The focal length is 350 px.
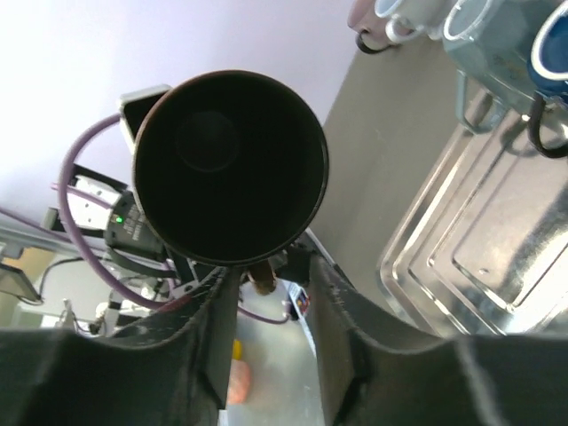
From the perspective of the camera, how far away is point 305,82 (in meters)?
0.787

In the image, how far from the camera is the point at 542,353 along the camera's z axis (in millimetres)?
33

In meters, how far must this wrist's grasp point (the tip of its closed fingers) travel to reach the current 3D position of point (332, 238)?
0.469

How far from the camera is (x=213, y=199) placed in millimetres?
173

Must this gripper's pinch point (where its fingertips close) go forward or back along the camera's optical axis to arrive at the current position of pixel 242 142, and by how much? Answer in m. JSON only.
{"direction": "forward", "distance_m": 0.034}

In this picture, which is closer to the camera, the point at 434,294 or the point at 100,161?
the point at 434,294

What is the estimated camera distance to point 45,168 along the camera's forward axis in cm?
74.3

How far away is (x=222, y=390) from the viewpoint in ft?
0.340

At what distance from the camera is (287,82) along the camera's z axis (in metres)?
0.780

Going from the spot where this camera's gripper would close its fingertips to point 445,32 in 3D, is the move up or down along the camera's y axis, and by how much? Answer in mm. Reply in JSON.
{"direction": "up", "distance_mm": 185}

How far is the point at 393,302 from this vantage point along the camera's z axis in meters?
0.415

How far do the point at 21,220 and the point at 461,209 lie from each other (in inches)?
34.36

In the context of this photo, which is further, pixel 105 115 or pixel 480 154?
pixel 105 115

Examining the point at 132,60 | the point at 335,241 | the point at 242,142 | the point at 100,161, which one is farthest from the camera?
the point at 100,161

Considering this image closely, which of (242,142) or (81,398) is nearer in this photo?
(81,398)

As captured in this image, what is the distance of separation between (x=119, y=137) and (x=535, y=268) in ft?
2.489

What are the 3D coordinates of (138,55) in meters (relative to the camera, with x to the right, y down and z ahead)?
(-0.296, -0.325, 0.698)

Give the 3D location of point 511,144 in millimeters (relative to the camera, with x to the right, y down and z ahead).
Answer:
(227, -71, 342)

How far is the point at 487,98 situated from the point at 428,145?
90mm

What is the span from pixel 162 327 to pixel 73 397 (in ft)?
0.137

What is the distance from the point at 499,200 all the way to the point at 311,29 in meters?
0.585

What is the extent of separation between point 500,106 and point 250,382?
0.676 metres

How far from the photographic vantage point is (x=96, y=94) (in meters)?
0.709

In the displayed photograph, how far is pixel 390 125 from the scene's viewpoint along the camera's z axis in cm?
55.1

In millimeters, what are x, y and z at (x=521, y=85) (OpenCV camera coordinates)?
(208, -114, 301)

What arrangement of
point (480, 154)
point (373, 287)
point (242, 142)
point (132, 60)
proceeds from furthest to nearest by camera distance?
point (132, 60), point (373, 287), point (480, 154), point (242, 142)

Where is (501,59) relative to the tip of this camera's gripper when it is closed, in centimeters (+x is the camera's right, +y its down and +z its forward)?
(18.5, -15.0, 13.6)
